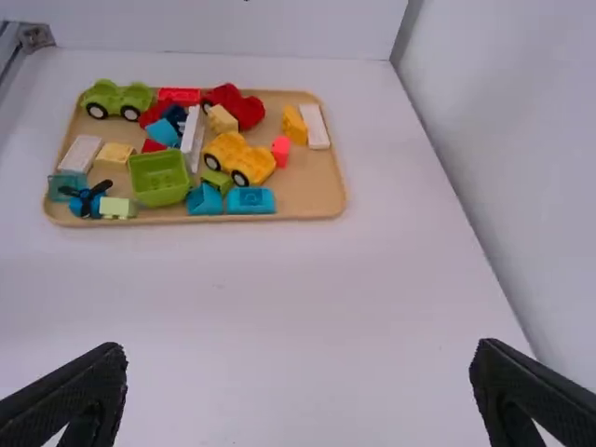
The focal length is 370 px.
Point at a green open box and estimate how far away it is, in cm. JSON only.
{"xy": [159, 178], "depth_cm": 46.7}
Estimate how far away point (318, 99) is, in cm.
63.2
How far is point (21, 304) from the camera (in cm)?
37.6
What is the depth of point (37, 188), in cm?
46.1
